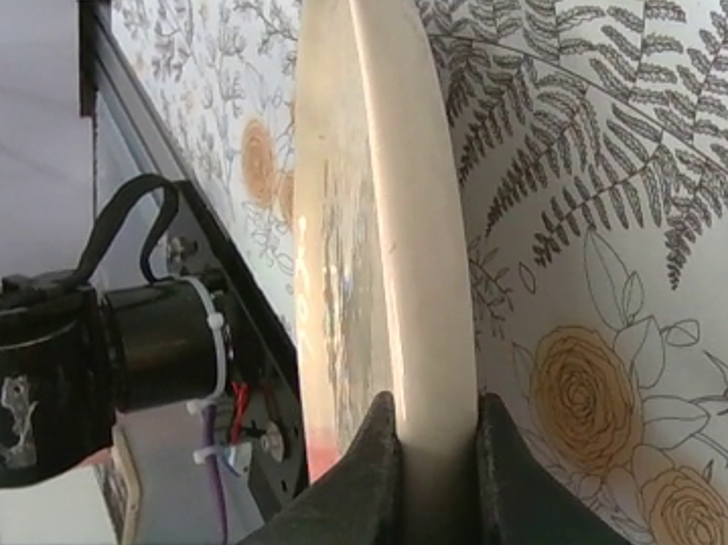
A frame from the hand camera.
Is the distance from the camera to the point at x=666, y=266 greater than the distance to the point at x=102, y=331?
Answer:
nope
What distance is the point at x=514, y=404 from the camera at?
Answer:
22.3 cm
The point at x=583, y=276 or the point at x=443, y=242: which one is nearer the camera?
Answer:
the point at x=443, y=242
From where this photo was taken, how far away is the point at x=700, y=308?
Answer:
16.2 cm
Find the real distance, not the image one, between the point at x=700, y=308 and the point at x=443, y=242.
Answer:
7.3 cm
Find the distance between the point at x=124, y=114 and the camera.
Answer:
56.9 cm
